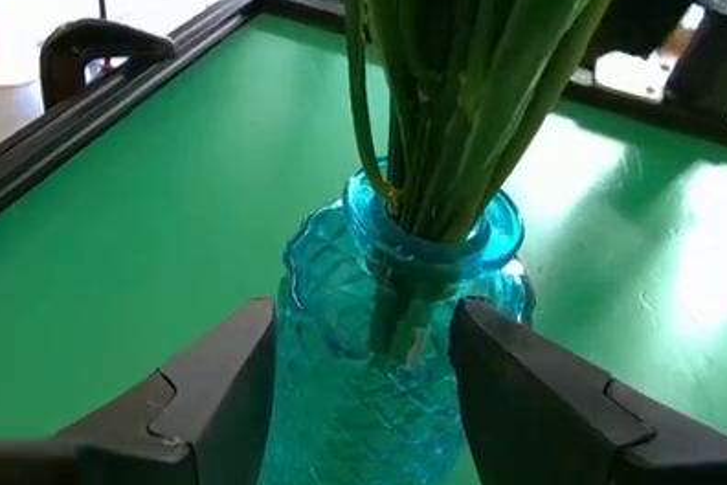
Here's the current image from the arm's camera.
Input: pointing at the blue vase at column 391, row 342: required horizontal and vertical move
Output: Right by 0.4 cm; down by 0.1 cm
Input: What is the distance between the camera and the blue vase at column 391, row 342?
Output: 10.5 cm
